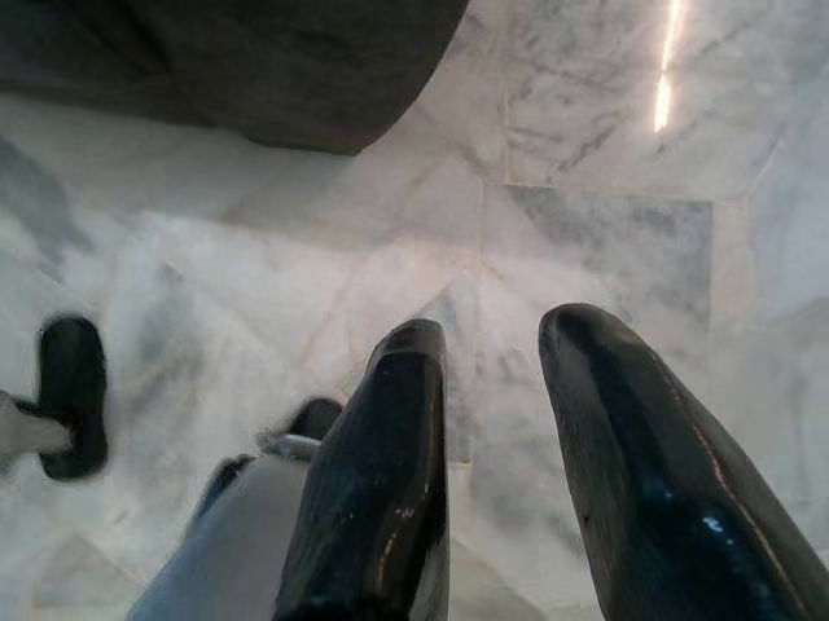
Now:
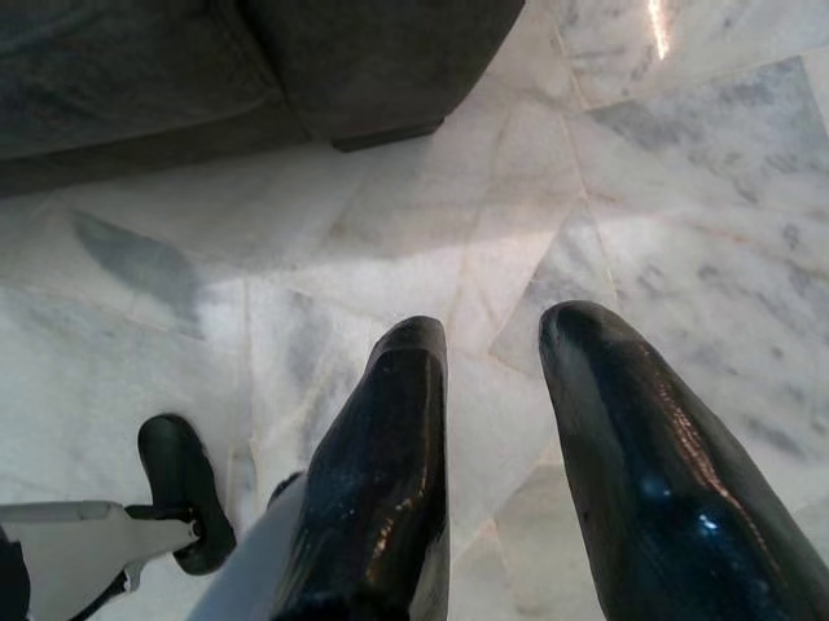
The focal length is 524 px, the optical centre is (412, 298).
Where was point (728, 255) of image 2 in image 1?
hidden
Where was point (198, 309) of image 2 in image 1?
[64, 251]
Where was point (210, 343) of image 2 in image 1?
[66, 288]
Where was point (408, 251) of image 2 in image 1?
[293, 262]
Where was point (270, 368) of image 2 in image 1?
[119, 331]
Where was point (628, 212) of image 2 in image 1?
[513, 294]
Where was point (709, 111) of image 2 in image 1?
[617, 225]
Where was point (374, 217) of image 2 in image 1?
[270, 219]
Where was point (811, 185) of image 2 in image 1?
[682, 323]
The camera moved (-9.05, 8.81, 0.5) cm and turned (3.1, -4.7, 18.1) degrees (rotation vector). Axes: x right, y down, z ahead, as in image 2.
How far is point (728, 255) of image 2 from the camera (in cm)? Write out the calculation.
In image 1: hidden, so can't triangulate
Depth ≈ 64.7 cm
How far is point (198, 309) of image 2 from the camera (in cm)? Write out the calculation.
In image 1: (64, 251)
Lens distortion: small
With the camera's turn undone = (64, 251) rotated by (-3.1, 4.7, -18.1) degrees = (128, 379)
Parallax in x = 128 − 198 = -70 px
Pixels from centre = 128 − 412 = -284 px
Depth = (focal length × move right − pixels from centre × move ahead) / parallax = (524 × (-9.05) − (-284) × 0.5) / (-70) = (-4742.2 − (-142)) / (-70) = -4600.2 / (-70) = 65.7 cm
